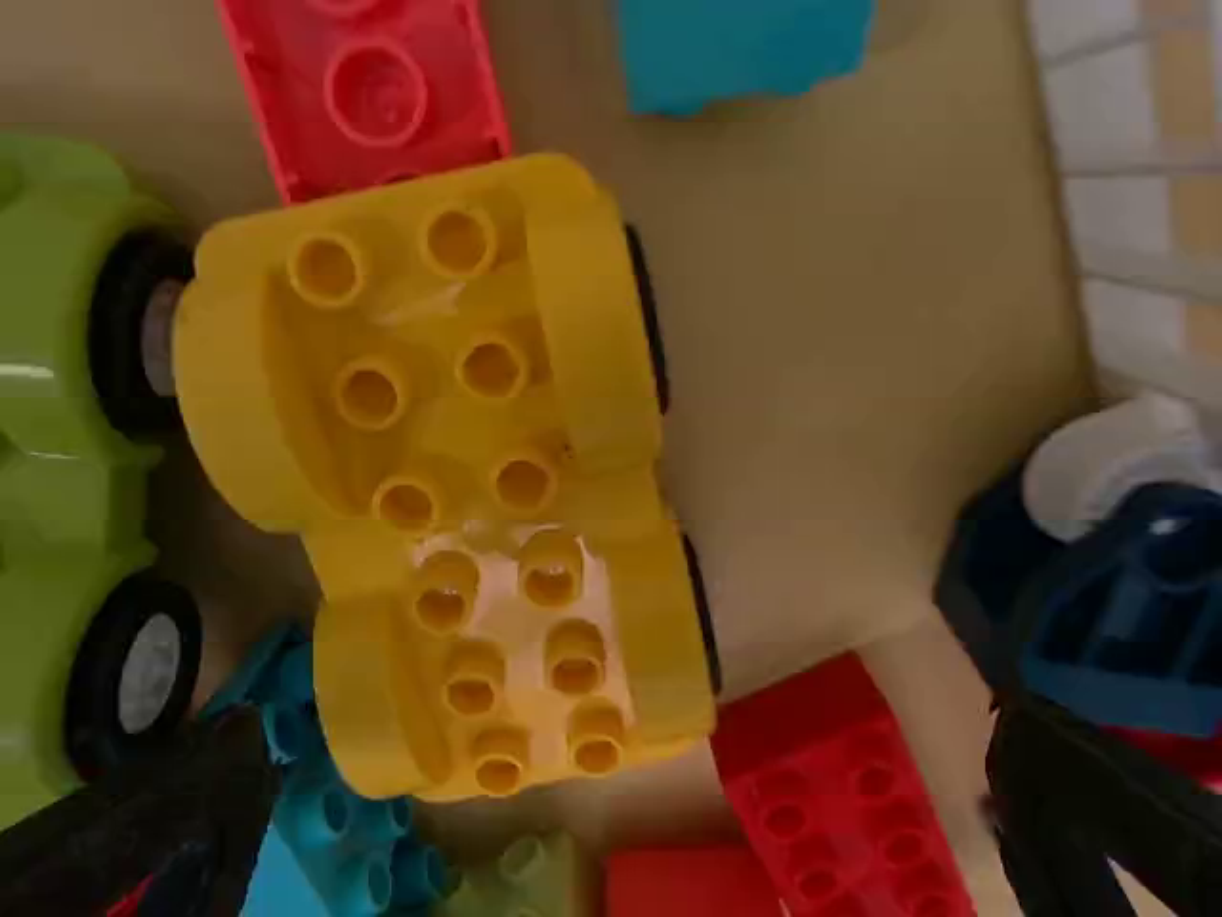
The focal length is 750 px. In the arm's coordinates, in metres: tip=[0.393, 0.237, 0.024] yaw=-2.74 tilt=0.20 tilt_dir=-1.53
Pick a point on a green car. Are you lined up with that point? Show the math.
Green car: at (48, 497)
Where the gripper would land: (625, 686)
Offset right in the image ≈ -0.074 m
Offset up in the image ≈ 0.029 m
Image right, in the arm's axes = (cos(yaw), sin(yaw)) = (cos(-2.74), sin(-2.74)) = (-0.920, -0.391)
Image up, in the arm's axes = (-sin(yaw), cos(yaw)) = (0.391, -0.920)
Move = offset right × image right + offset up × image up = -0.074 × (-0.920, -0.391) + 0.029 × (0.391, -0.920) = (0.079, 0.002) m
Target = tip + move = (0.393, 0.237) + (0.079, 0.002) = (0.472, 0.239) m
Distance to move = √(0.079² + 0.002²) = 0.079 m
Lined up (within 0.02 m)? 0.079 ≥ 0.02, so no
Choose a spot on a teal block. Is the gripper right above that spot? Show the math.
Teal block: at (745, 42)
Where the gripper would land: (625, 686)
Offset right in the image ≈ 0.018 m
Offset up in the image ≈ 0.086 m
Image right, in the arm's axes = (cos(yaw), sin(yaw)) = (cos(-2.74), sin(-2.74)) = (-0.920, -0.391)
Image up, in the arm's axes = (-sin(yaw), cos(yaw)) = (0.391, -0.920)
Move = offset right × image right + offset up × image up = 0.018 × (-0.920, -0.391) + 0.086 × (0.391, -0.920) = (0.017, -0.086) m
Target = tip + move = (0.393, 0.237) + (0.017, -0.086) = (0.410, 0.151) m
Distance to move = √(0.017² + (-0.086)²) = 0.088 m
Lined up (within 0.02 m)? 0.088 ≥ 0.02, so no
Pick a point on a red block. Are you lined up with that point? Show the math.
Red block: at (363, 86)
Where the gripper would land: (625, 686)
Offset right in the image ≈ -0.033 m
Offset up in the image ≈ 0.081 m
Image right, in the arm's axes = (cos(yaw), sin(yaw)) = (cos(-2.74), sin(-2.74)) = (-0.920, -0.391)
Image up, in the arm's axes = (-sin(yaw), cos(yaw)) = (0.391, -0.920)
Move = offset right × image right + offset up × image up = -0.033 × (-0.920, -0.391) + 0.081 × (0.391, -0.920) = (0.062, -0.062) m
Target = tip + move = (0.393, 0.237) + (0.062, -0.062) = (0.455, 0.175) m
Distance to move = √(0.062² + (-0.062)²) = 0.088 m
Lined up (within 0.02 m)? 0.088 ≥ 0.02, so no
